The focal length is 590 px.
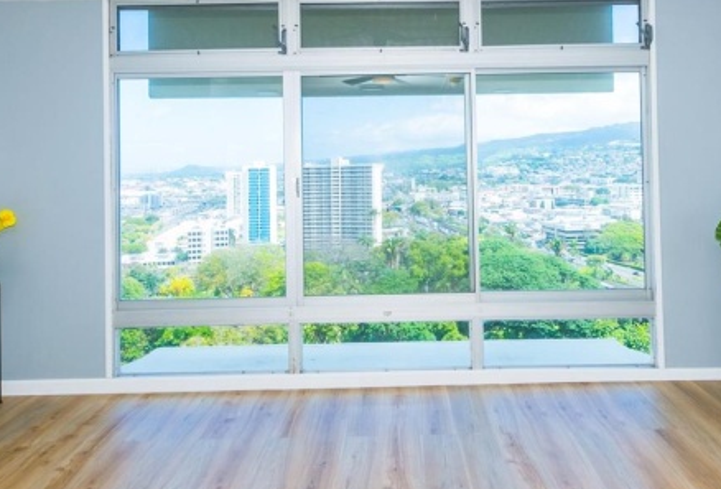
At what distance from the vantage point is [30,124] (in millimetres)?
3986

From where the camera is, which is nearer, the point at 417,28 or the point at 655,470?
the point at 655,470

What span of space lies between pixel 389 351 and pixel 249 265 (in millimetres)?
1141

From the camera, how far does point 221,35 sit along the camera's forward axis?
4.00m

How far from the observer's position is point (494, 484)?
2.87 metres

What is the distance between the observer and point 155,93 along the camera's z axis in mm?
4077

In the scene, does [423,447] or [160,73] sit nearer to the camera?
[423,447]

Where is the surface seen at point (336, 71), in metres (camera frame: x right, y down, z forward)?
(-0.16, -1.20, 3.97)

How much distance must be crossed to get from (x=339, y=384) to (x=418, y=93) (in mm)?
2050

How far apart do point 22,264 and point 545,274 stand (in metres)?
3.53

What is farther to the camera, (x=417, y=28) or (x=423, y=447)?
(x=417, y=28)

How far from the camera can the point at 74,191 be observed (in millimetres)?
4039

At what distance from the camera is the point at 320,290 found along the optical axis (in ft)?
13.8

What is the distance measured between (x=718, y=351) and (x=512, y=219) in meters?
1.60

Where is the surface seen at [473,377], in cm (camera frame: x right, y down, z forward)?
(77, 87, 412)

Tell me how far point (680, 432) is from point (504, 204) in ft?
5.53

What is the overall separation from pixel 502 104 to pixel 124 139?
8.66ft

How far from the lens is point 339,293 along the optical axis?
4194mm

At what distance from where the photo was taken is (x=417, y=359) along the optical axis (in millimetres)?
4236

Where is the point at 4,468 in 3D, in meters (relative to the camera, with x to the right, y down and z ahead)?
(-1.76, 1.08, 3.24)

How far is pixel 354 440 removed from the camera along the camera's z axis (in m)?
3.38
